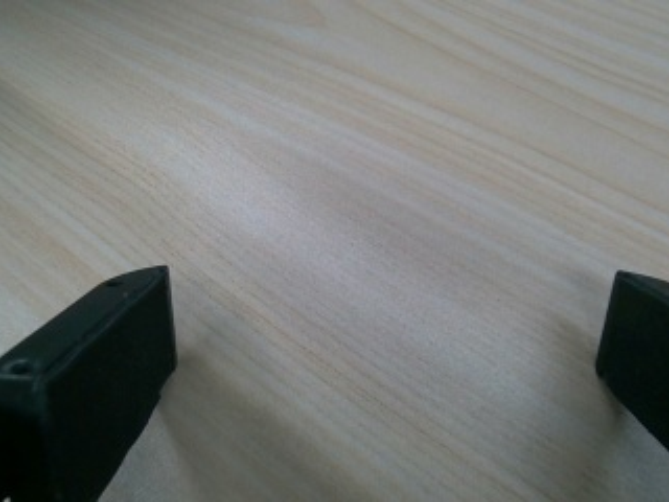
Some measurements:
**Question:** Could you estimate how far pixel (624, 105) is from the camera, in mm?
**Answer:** Around 133 millimetres

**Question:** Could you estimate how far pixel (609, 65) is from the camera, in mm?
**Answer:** Around 140 millimetres

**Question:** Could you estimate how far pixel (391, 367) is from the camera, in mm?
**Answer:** Around 99 millimetres

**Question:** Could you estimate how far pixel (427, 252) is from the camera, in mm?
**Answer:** Around 112 millimetres

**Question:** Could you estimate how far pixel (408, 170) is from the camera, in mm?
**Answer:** Around 123 millimetres

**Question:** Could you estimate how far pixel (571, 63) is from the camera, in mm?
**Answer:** Around 141 millimetres

